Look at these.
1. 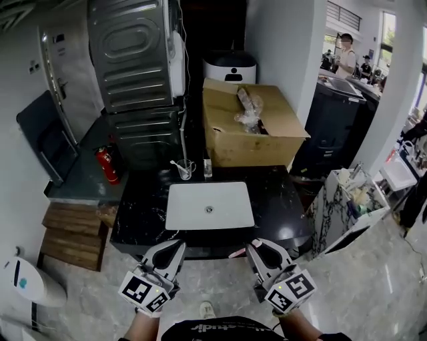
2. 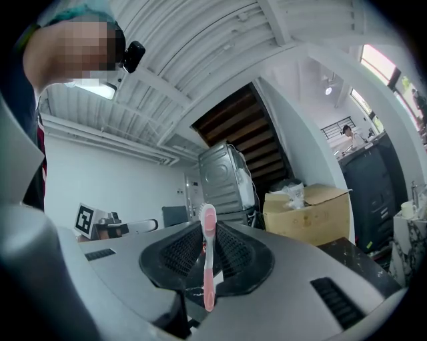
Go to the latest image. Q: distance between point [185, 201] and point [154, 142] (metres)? 1.68 metres
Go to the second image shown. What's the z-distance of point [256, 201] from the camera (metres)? 1.12 metres
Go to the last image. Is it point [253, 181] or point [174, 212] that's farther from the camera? point [253, 181]
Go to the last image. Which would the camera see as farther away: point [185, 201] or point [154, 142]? point [185, 201]
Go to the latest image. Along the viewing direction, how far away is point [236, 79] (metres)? 1.03 metres
